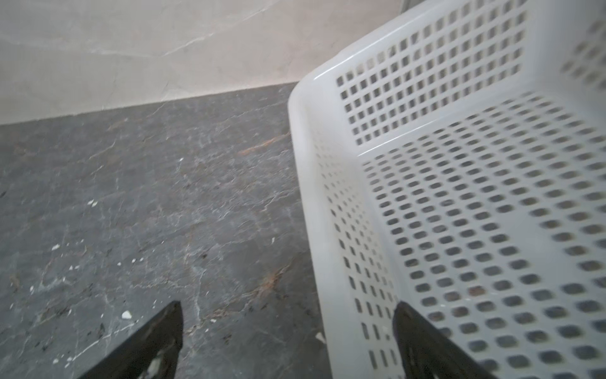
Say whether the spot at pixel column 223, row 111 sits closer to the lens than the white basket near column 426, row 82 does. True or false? False
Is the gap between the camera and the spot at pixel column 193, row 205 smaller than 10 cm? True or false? False
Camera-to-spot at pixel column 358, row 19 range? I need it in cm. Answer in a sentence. The depth of the spot at pixel column 358, row 19 is 37.7 cm.
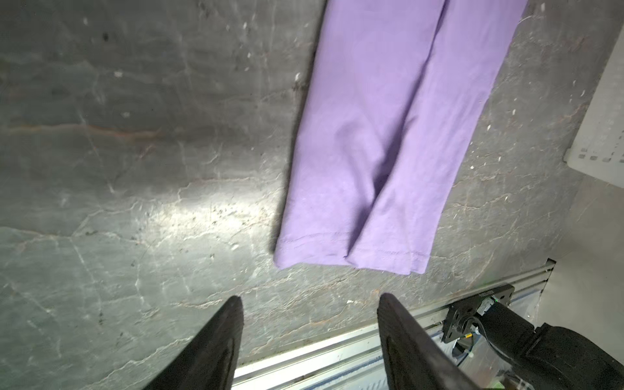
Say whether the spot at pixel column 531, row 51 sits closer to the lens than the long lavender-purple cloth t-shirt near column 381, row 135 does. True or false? False
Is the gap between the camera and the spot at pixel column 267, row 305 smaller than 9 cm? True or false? False
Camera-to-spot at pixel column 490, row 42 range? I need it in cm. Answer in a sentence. The depth of the spot at pixel column 490, row 42 is 21.8 cm.
